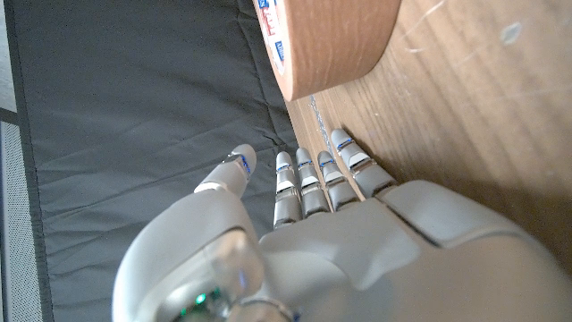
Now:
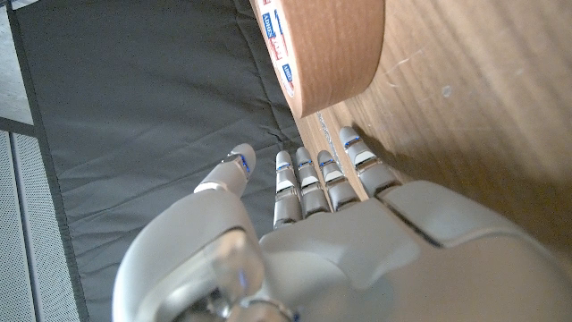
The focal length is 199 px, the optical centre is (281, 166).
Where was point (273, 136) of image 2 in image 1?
[269, 139]
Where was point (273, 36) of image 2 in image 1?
[266, 6]
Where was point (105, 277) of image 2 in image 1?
[77, 280]
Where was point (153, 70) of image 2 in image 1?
[148, 63]
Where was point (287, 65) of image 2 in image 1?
[280, 42]
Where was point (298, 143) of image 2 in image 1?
[294, 148]
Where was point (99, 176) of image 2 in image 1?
[81, 170]
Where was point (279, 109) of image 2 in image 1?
[276, 112]
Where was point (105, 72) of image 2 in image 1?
[97, 63]
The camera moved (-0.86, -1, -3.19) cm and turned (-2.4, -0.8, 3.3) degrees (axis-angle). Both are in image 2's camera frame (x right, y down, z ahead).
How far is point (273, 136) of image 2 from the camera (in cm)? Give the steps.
Same point in image 1: (269, 139)
Lens distortion: small
With the camera's turn undone = (269, 139) rotated by (2.4, 0.8, -3.3) degrees = (270, 131)
Shift in y = 131 - 136 = -5 px, too small to triangulate
Depth ≈ 61.4 cm
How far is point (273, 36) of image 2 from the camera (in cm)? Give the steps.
Same point in image 1: (266, 6)
Lens distortion: small, but non-square pixels can throw off triangulation
Depth ≈ 18.0 cm
